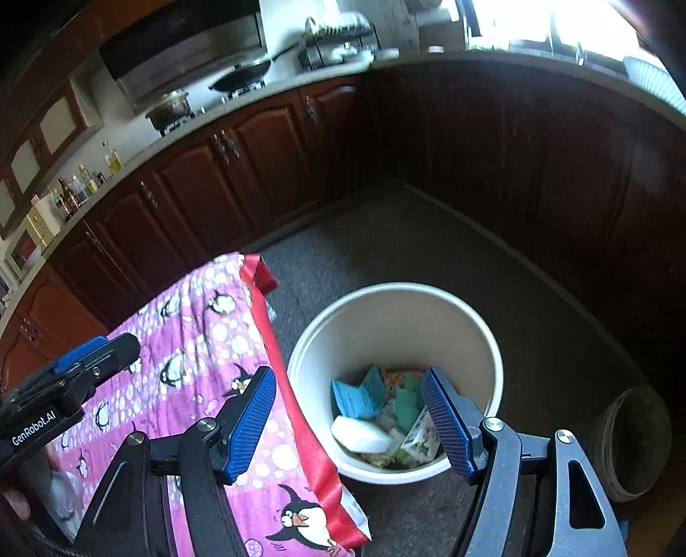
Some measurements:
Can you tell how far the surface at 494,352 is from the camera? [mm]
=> 284 millimetres
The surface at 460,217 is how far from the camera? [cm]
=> 110.1 centimetres
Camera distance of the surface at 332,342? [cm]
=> 40.7 centimetres
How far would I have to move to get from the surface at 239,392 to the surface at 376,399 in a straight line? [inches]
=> 11.8 inches
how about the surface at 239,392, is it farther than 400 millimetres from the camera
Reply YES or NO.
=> NO
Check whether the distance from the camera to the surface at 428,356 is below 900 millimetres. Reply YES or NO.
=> YES
